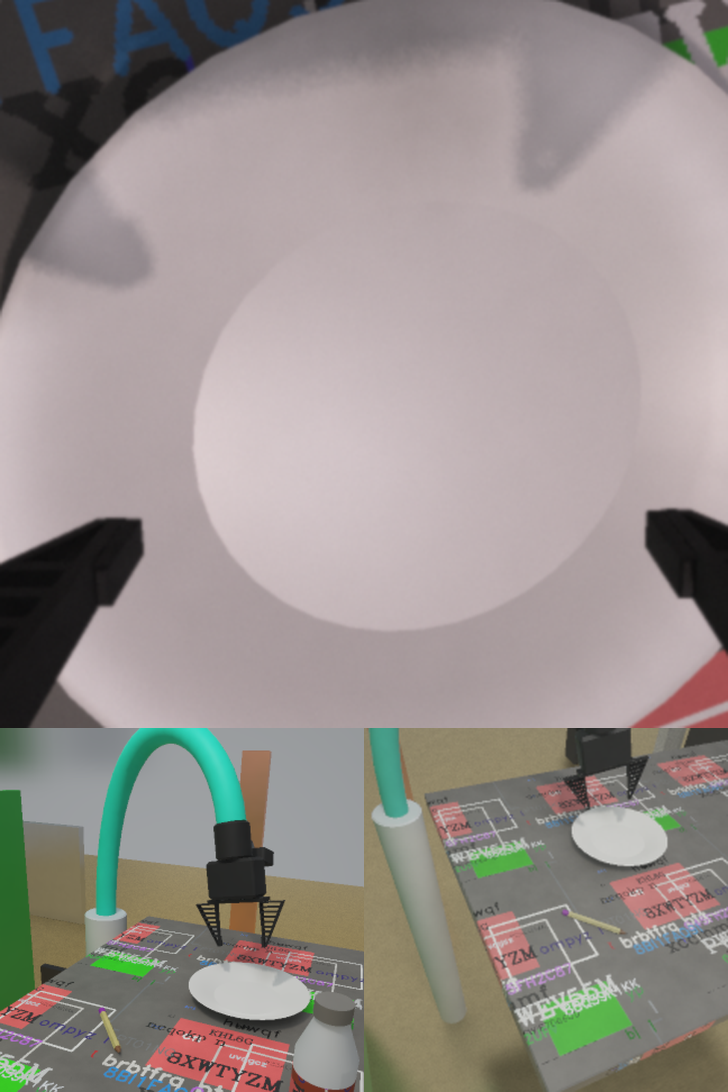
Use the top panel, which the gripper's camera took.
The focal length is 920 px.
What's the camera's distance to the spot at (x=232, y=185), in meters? 0.164 meters
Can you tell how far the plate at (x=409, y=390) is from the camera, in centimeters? 19.4 centimeters
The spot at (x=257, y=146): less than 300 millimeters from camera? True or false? true
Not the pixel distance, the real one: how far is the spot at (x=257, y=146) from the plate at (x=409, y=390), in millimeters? 61 millimeters
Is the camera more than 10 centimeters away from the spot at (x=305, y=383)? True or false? true
